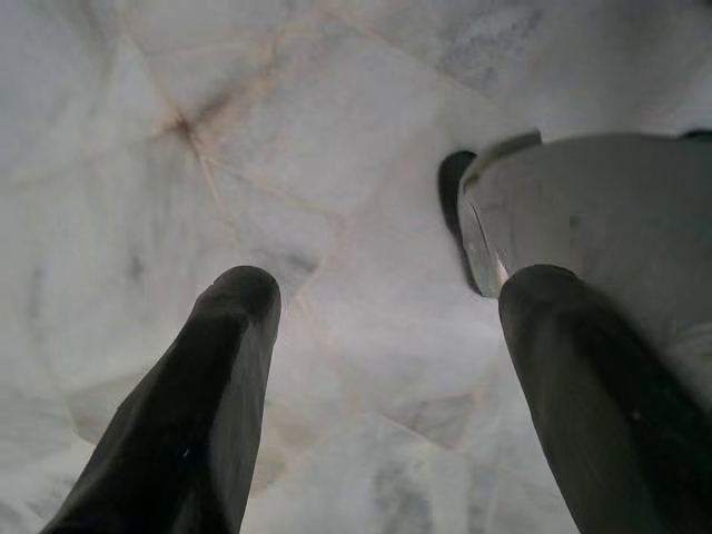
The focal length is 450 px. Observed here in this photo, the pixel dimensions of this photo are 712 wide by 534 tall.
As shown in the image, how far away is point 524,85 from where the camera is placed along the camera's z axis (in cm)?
54.0

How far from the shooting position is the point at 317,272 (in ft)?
2.04

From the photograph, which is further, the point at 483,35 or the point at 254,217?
the point at 254,217

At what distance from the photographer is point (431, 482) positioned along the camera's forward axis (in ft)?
2.30

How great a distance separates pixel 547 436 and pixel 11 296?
0.83m

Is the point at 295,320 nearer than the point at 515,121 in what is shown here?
No

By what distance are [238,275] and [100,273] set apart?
2.191ft

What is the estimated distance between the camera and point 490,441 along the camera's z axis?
67.3cm

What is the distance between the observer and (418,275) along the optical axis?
60.7 cm

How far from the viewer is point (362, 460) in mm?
702

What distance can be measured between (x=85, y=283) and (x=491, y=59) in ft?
2.12

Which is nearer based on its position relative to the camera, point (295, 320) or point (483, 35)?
point (483, 35)

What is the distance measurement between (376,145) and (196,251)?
0.29 meters

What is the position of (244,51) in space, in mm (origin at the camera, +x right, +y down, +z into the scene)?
(-149, -285, 577)

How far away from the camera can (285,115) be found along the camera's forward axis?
58.1 centimetres

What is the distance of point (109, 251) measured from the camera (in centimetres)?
64.9

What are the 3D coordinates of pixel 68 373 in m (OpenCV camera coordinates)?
(-0.458, 0.162, 0.699)

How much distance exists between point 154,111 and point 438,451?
25.11 inches

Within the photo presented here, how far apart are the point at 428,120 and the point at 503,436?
469 mm

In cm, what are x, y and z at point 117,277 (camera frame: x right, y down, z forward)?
(-35.7, 1.1, 65.7)

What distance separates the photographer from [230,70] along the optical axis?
584 mm
